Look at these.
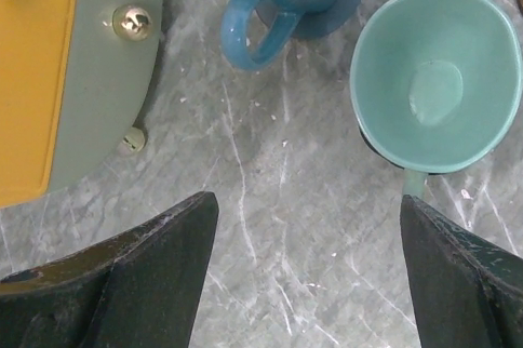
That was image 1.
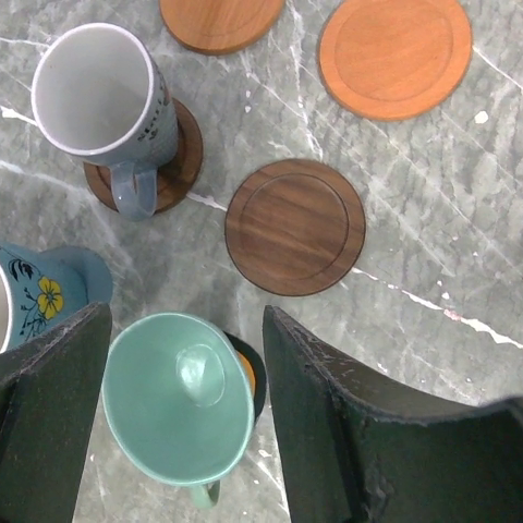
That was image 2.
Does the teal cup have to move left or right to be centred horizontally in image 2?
right

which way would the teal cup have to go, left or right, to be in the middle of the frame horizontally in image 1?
left

